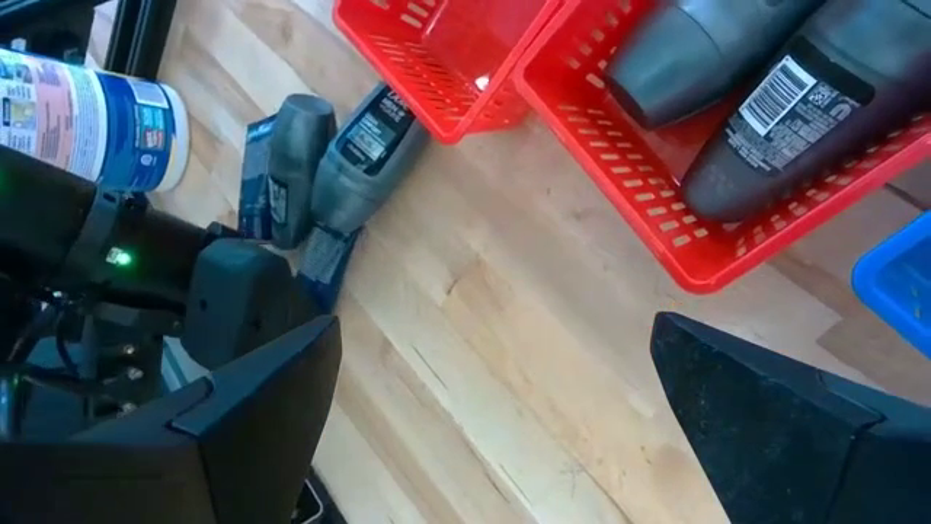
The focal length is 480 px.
- Estimate the gripper-frame move that brings the fingertips to the blue basket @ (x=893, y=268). (Unit: centimetres)
- 11.1 cm to the right, 0.8 cm up and 2.7 cm forward
